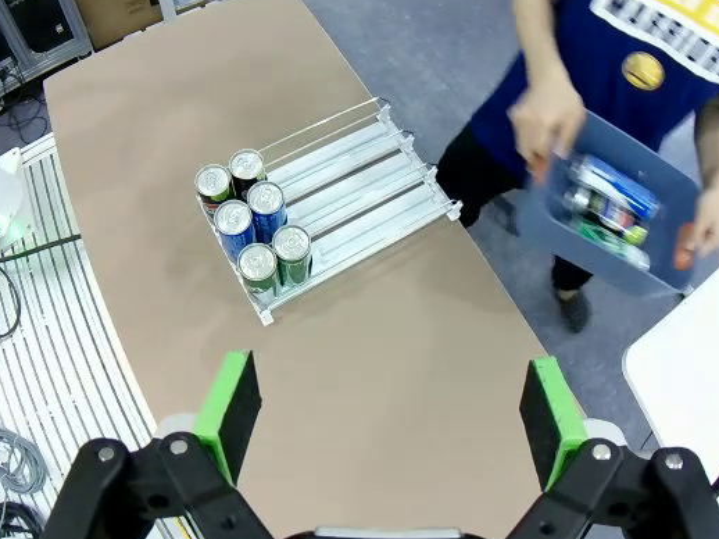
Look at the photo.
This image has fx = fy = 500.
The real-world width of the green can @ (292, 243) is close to 4.4 cm.
